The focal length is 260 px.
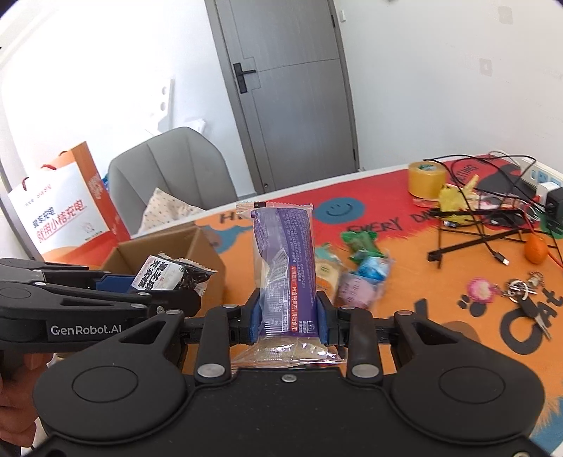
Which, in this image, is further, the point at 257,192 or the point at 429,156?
the point at 257,192

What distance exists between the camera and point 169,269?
17.0cm

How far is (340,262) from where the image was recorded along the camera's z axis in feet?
1.122

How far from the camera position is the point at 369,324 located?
83mm

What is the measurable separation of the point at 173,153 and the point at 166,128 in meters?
0.907

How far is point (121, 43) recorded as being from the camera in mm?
1256

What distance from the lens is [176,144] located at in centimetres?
92.7

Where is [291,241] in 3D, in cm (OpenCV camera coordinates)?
(0.1, 0.5, 13.8)

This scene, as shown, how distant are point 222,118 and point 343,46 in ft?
3.432

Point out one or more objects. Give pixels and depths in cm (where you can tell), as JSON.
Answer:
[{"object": "long purple snack packet", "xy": [283, 253], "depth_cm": 13.5}, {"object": "grey chair", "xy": [169, 169], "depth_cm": 93.3}, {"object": "tape roll", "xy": [426, 179], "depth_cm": 43.2}, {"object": "orange-and-white paper bag", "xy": [60, 207]}]

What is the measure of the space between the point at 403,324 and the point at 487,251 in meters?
0.345

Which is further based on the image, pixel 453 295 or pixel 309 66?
pixel 309 66

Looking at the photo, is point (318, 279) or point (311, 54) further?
point (311, 54)

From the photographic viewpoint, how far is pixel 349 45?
1.418m

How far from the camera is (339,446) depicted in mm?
35

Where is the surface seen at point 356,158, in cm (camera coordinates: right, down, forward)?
(56.0, -61.3, 206.9)

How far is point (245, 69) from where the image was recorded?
1.580 m

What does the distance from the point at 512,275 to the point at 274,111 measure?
72.46 inches
